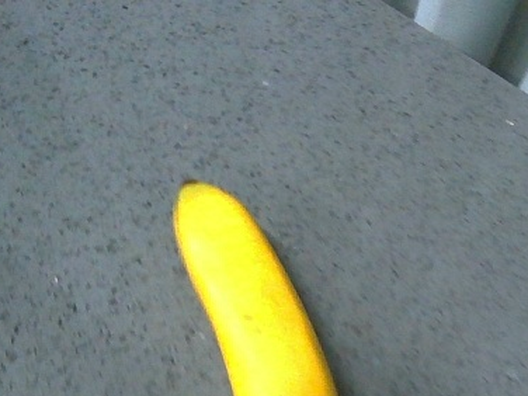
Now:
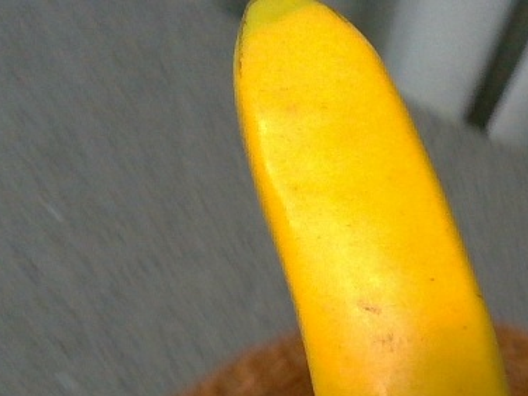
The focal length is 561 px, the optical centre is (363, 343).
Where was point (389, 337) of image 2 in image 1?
moved
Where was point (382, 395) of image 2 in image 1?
moved
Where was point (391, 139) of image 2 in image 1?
moved
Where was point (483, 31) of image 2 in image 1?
out of view
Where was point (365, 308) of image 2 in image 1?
moved
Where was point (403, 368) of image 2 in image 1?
moved
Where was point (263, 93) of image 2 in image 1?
moved
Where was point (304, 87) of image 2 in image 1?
moved
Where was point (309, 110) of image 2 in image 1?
moved
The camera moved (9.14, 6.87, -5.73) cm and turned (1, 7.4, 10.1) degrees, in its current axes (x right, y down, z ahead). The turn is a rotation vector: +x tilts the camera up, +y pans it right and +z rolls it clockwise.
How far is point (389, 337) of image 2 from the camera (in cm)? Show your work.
Same point in image 1: it moved, so can't triangulate
Depth by eye ≈ 8.3 cm
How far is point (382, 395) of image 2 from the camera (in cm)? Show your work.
Same point in image 1: it moved, so can't triangulate
Depth by eye ≈ 8.2 cm
